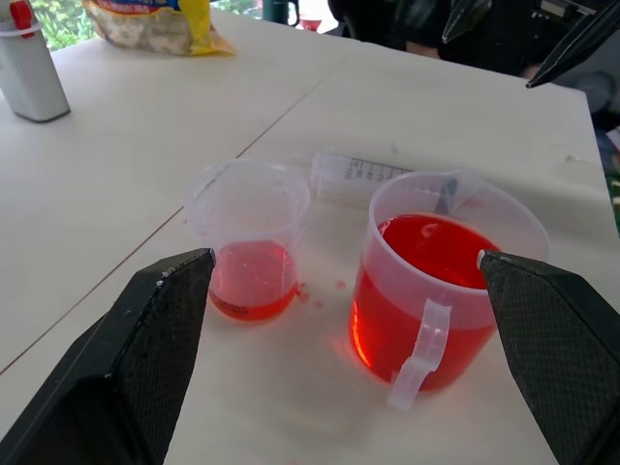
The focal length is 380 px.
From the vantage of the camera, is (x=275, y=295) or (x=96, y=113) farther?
(x=96, y=113)

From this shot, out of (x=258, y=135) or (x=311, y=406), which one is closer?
(x=311, y=406)

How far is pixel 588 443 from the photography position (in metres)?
0.06

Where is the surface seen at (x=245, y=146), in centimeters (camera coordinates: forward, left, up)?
(41.9, 6.9, 9.7)

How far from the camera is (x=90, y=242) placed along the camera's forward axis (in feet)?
0.99

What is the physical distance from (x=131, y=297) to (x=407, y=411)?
205 millimetres

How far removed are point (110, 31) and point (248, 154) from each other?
348 millimetres

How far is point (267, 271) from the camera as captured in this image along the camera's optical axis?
23.4cm

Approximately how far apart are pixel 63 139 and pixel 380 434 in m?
0.42

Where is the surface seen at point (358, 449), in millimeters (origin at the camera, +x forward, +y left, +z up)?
(212, -28, -120)

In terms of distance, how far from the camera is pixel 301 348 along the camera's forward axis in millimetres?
255

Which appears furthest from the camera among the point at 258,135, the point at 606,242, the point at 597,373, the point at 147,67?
the point at 147,67

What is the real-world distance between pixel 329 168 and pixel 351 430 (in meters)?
0.22

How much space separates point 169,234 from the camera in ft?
1.02

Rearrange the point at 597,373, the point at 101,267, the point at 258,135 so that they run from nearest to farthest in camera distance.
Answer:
the point at 597,373, the point at 101,267, the point at 258,135

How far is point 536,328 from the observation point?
0.08 meters

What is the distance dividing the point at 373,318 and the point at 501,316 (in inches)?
4.73

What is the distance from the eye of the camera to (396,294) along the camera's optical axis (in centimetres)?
18.5

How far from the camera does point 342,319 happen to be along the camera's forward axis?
272 millimetres

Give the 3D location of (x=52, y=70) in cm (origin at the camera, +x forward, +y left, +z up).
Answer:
(41.0, 27.7, 18.0)

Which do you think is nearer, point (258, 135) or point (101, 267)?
point (101, 267)

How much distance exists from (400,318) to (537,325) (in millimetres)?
118

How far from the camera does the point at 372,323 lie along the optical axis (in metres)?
0.21
